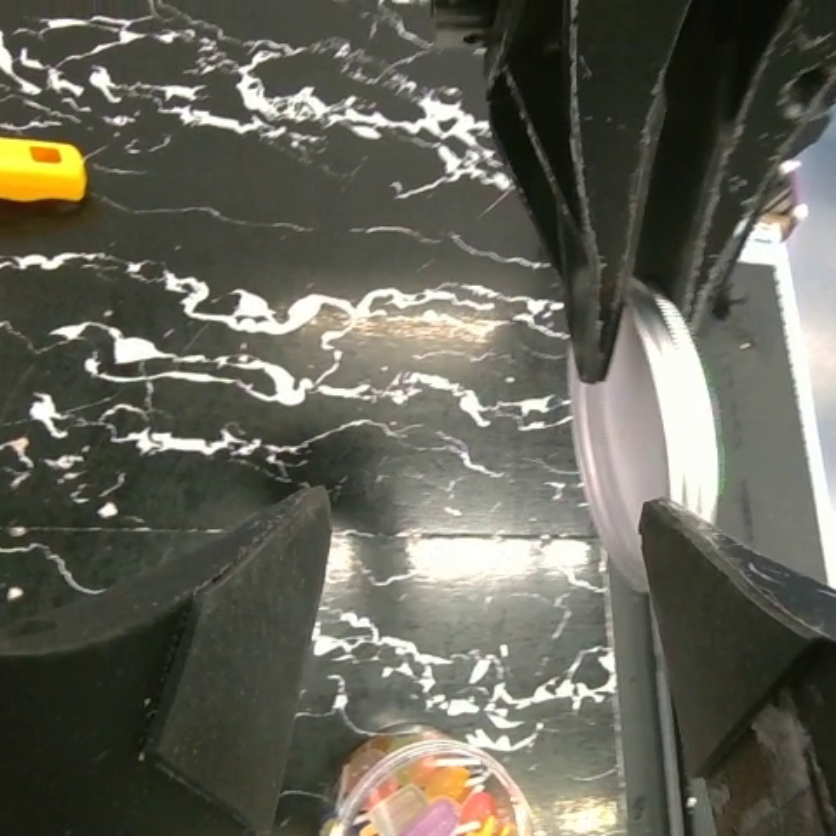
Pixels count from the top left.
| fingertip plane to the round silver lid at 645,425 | 2 centimetres |
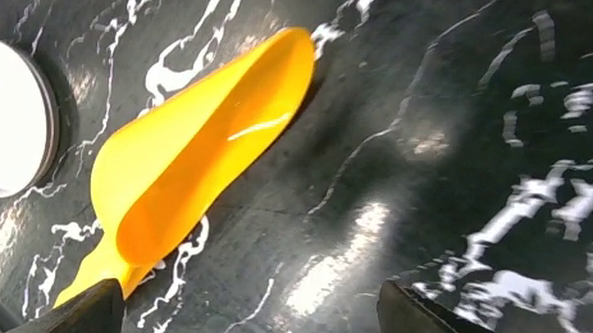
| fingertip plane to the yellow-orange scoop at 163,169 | 5 centimetres |
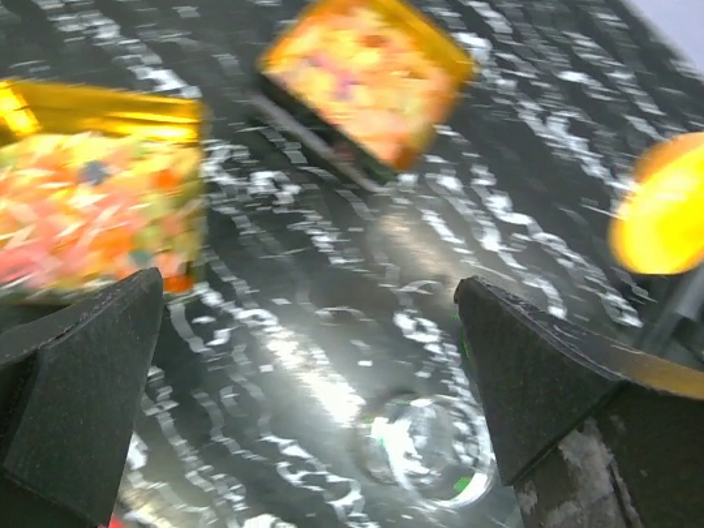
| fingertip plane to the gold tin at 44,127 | 27 centimetres |
